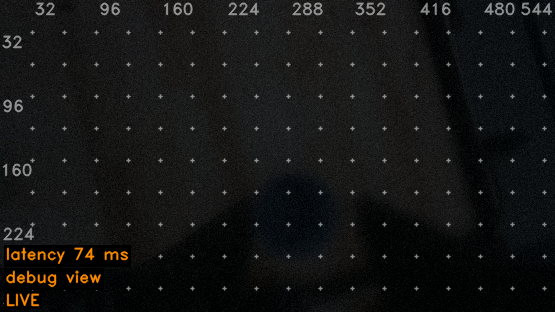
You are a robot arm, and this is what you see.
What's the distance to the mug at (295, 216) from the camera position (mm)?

379 millimeters

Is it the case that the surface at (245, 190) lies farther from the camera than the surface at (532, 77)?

no

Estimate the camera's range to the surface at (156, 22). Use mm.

374 millimeters

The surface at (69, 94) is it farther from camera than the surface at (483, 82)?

no

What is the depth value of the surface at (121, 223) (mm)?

345 millimeters

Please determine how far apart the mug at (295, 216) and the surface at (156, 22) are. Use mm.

318 millimeters

